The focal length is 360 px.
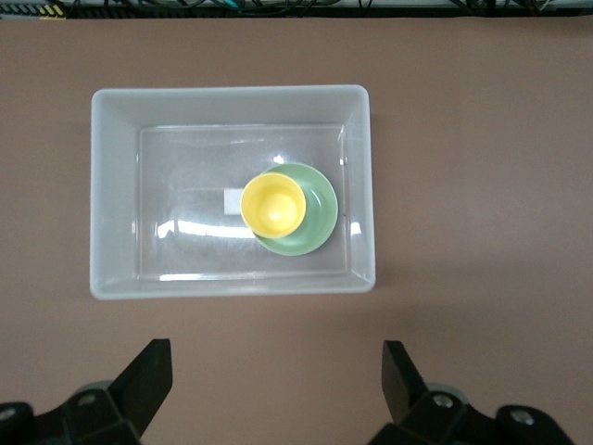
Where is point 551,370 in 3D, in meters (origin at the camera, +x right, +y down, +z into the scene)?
(0.360, 0.205, 0.508)

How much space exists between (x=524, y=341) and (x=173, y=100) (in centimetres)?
57.8

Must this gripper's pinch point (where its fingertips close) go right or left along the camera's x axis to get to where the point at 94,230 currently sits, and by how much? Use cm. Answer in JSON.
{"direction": "left", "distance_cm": 22.2}

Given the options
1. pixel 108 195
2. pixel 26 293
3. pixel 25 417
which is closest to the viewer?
pixel 25 417

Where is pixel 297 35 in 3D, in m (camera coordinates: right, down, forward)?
(-0.002, -0.280, 0.524)

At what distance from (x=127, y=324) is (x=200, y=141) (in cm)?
27.5

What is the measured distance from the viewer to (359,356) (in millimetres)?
501

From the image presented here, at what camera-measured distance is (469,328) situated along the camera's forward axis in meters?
0.51

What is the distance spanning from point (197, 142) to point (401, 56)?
324 mm

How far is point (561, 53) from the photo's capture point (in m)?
0.54

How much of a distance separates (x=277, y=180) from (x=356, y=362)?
27.6 cm

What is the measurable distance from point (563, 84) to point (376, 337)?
468mm

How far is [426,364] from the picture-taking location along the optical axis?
0.50 meters

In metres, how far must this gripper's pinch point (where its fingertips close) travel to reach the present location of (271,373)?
0.36

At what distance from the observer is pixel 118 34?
516mm

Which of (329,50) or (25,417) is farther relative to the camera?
(329,50)

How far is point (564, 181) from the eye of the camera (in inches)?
20.63

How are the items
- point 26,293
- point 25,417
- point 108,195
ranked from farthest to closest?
point 26,293 > point 108,195 > point 25,417

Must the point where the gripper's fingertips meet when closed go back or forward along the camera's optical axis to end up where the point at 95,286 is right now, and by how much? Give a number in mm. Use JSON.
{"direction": "forward", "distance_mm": 237}

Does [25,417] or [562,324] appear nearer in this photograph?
[25,417]

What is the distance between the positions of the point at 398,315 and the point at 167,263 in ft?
1.09

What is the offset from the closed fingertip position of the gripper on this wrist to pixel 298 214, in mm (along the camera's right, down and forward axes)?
(10, -76, 268)

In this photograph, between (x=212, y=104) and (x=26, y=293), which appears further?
(x=26, y=293)

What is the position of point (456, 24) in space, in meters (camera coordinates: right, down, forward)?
(0.235, -0.302, 0.533)

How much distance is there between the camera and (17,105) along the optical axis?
50.4cm

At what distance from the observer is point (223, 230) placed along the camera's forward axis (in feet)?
1.66

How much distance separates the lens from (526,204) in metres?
0.52
